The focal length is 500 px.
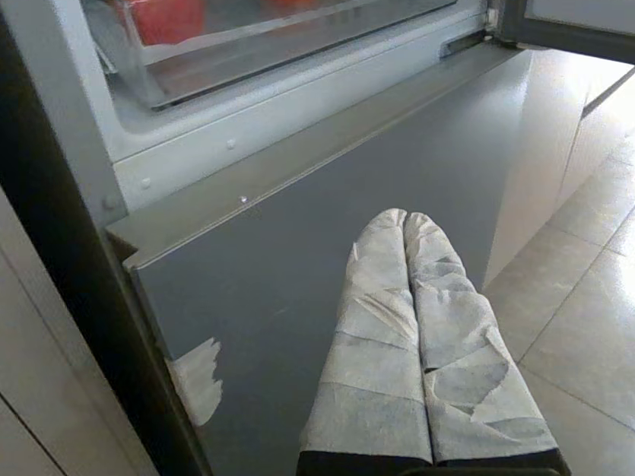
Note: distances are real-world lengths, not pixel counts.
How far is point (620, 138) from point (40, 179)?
2.083 meters

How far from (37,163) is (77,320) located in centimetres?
16.9

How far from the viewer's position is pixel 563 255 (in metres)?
1.518

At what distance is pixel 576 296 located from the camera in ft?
4.518

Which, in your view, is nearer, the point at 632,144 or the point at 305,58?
the point at 305,58

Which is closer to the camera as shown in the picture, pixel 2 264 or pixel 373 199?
pixel 2 264

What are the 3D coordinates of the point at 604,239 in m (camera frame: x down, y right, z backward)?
(0.005, 0.953, -1.561)

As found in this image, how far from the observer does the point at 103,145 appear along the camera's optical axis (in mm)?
359

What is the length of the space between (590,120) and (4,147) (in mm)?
1490

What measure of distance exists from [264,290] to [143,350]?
4.49 inches

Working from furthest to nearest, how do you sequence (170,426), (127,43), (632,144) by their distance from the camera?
(632,144), (170,426), (127,43)

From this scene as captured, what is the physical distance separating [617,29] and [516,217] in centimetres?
76.0

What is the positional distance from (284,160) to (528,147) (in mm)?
831

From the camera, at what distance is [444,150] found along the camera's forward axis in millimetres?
610

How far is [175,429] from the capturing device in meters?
0.500

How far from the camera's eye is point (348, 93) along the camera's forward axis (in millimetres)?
524

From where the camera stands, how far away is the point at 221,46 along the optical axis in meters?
0.407

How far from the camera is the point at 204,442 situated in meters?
0.482

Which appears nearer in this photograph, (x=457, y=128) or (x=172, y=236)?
(x=172, y=236)

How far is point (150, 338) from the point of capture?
0.419m

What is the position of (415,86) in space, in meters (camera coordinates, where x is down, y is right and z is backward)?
(-0.174, 0.114, -0.566)

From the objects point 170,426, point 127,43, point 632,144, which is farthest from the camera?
point 632,144

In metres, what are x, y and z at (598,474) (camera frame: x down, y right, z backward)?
(0.505, 0.601, -0.983)
